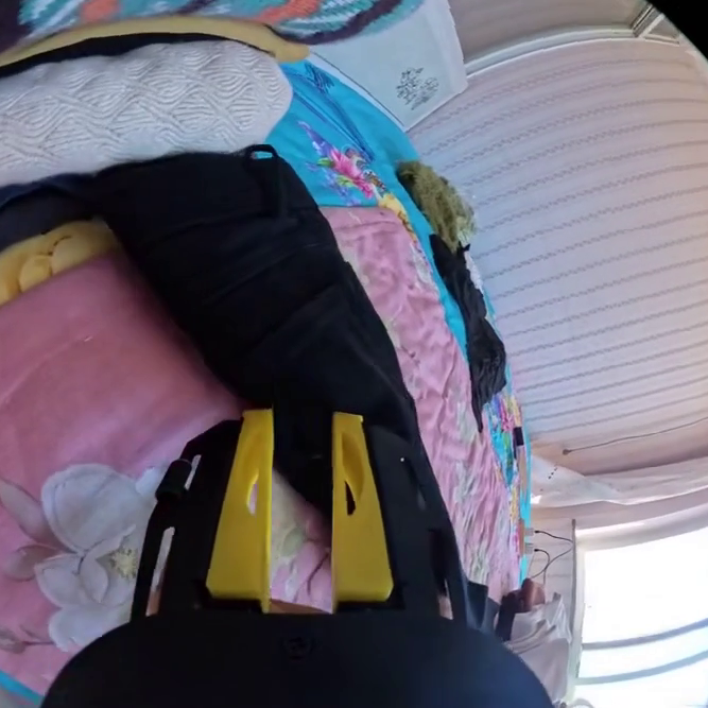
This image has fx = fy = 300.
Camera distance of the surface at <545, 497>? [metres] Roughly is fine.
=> 2.33 m
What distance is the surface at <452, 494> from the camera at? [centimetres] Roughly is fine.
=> 61 cm
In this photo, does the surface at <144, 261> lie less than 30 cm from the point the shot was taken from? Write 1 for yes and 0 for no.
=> 1
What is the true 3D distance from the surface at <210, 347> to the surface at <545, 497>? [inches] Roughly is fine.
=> 124 in
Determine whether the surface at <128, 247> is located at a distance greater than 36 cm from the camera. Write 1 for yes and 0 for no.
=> 0
